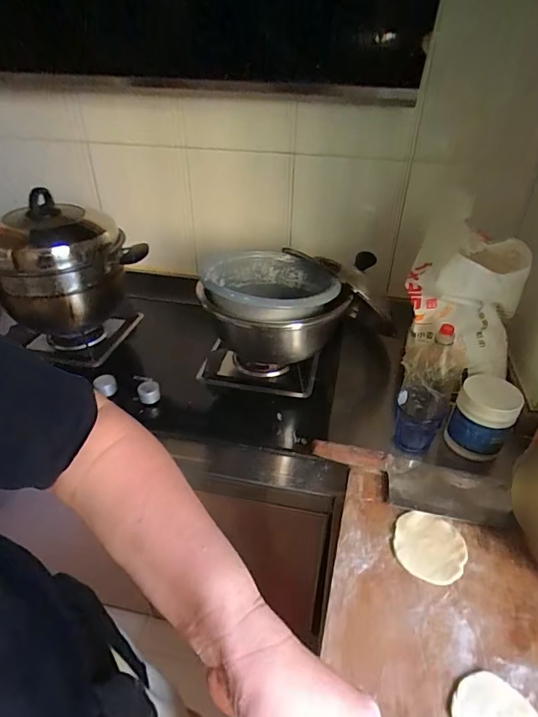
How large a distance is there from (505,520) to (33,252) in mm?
869

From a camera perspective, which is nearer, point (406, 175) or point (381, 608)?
point (381, 608)

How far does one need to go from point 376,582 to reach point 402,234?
2.752ft

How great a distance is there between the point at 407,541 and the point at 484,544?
0.341 ft

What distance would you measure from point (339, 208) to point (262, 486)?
669 mm

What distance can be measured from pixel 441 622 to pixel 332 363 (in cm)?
46.0

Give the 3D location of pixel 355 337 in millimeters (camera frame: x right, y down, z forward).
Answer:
(202, -49, 1015)

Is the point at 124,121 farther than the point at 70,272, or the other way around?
the point at 124,121

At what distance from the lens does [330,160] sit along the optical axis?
0.88 metres

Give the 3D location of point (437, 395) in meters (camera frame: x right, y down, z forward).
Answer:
(0.279, 0.062, 0.723)

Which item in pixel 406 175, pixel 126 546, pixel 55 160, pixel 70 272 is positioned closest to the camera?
pixel 126 546

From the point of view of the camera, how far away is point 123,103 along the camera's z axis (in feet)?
2.96

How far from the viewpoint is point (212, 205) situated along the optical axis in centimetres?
100.6

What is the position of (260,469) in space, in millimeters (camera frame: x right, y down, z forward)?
(-13, 175, 690)

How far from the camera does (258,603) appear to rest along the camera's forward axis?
24.9 centimetres

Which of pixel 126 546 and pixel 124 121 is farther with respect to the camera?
pixel 124 121

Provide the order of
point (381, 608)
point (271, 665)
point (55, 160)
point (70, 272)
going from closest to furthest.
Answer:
point (271, 665), point (381, 608), point (70, 272), point (55, 160)

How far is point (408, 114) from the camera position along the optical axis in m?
0.76

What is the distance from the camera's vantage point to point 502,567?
21.25 inches

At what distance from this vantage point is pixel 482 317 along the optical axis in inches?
27.25

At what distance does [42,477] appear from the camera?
30.4 cm

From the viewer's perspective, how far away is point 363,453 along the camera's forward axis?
2.146 ft

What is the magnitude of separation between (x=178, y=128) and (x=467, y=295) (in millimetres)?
645
